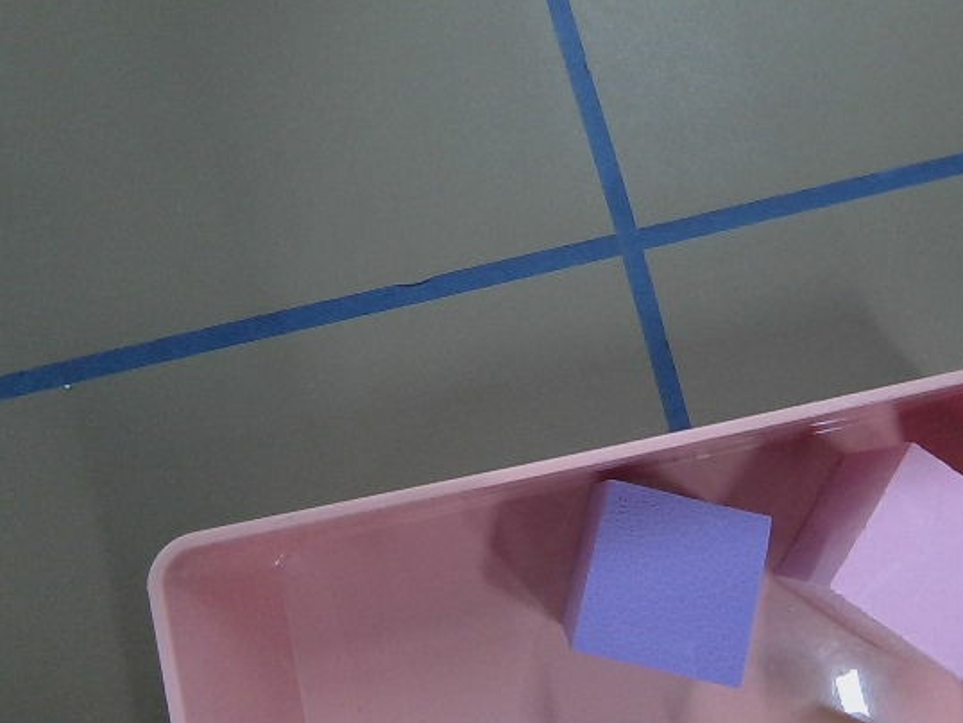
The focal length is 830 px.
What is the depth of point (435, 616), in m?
0.34
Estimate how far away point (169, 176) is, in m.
0.36
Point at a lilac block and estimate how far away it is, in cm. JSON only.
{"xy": [670, 571], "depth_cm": 29.7}
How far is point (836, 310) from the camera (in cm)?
37.9
